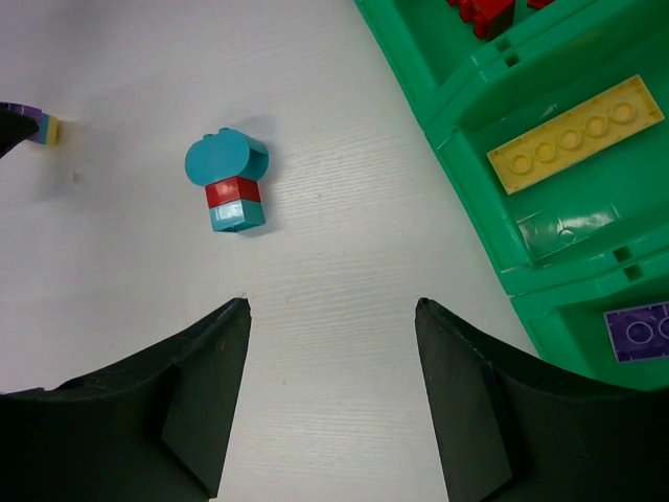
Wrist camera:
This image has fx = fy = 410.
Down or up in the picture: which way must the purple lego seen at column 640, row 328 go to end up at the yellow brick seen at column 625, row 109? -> Up
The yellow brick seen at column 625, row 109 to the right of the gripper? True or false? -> True
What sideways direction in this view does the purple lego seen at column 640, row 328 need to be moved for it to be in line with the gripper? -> Left
